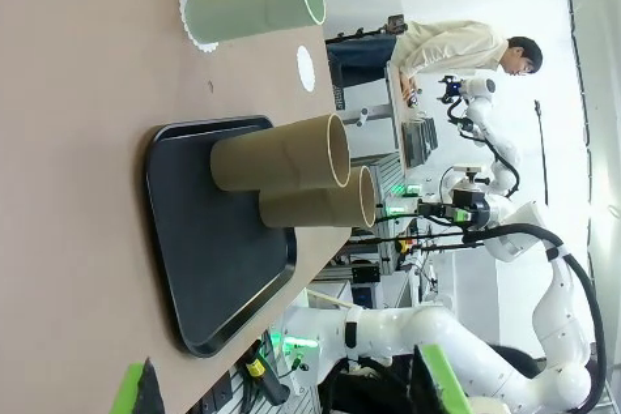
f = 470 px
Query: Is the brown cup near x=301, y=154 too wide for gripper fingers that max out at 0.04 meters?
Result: Yes
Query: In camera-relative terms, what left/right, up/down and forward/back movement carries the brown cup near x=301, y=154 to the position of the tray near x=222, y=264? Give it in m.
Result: Left 0.097 meters / down 0.130 meters / forward 0.063 meters
